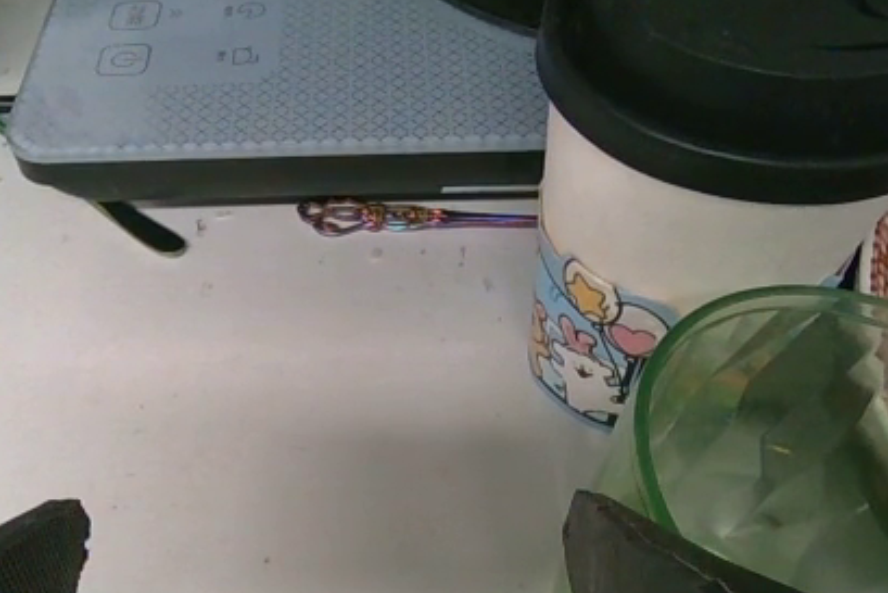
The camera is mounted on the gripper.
> If the items were numbered upward starting from the bottom of the picture, which of the black-lidded paper cup at (732, 174) or the cooktop at (320, 42) gets the smaller number?
[A] the black-lidded paper cup
[B] the cooktop
A
> Counting sideways only, which of the cooktop at (320, 42) or the black-lidded paper cup at (732, 174) sits farther from the right side of the frame?
[A] the black-lidded paper cup
[B] the cooktop
B
> Scanning the picture right to left like Arabic text, which would you reach first, the black-lidded paper cup at (732, 174) or the cooktop at (320, 42)?
[A] the cooktop
[B] the black-lidded paper cup
B
